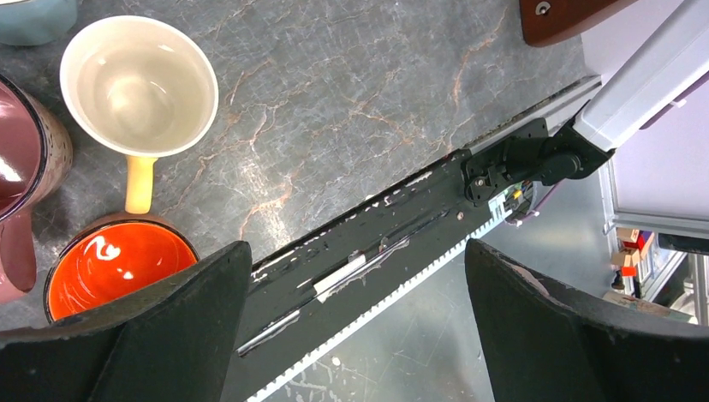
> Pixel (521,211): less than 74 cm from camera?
Yes
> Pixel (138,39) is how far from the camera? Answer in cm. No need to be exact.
It's roughly 23 cm from the lens.
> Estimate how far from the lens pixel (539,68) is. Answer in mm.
I'd say 580 mm.
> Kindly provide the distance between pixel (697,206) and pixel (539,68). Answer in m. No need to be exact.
Around 0.40 m.
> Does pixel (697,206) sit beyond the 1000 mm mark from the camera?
No
